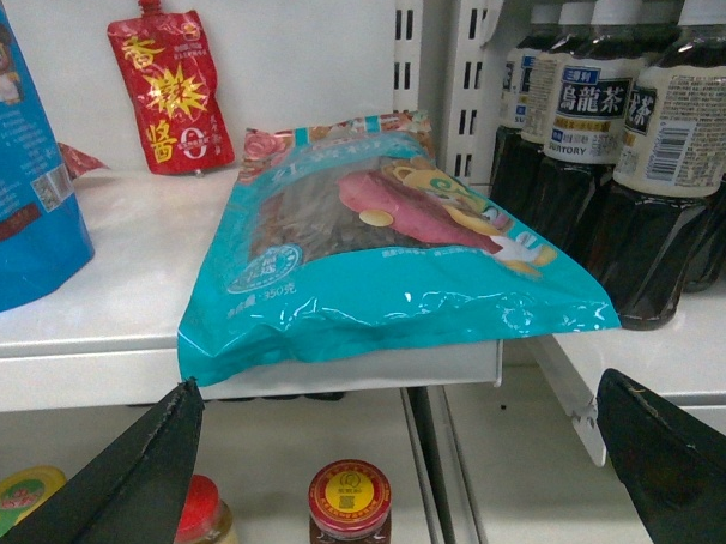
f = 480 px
> Relative to where the hand is now, is the blue bag at column 7, row 175 left or right?
Left.
> Looking at this frame, how far are the fingertips from the teal snack bag at column 379, row 247? (Unit: cm) Roughly is fine.
16 cm.
> How far is the blue bag at column 7, row 175 in front of your fingers, counting only the gripper's forward direction? (Unit: cm) Roughly is fine.
19 cm.
